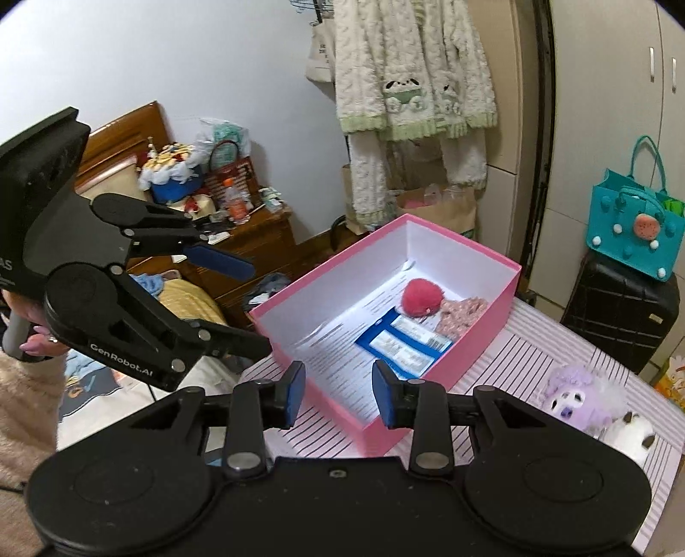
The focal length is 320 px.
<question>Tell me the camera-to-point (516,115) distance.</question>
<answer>Depth: 884 millimeters.</answer>
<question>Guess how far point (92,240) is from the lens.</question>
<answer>The camera is 147 millimeters from point (92,240).</answer>
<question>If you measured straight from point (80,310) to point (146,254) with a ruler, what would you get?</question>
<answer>Around 81 millimeters.</answer>
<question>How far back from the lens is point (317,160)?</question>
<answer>1482 millimeters from the camera.</answer>
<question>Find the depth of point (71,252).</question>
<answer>About 130 millimeters from the camera.</answer>
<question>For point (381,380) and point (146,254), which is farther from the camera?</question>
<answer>The more distant is point (146,254).</answer>
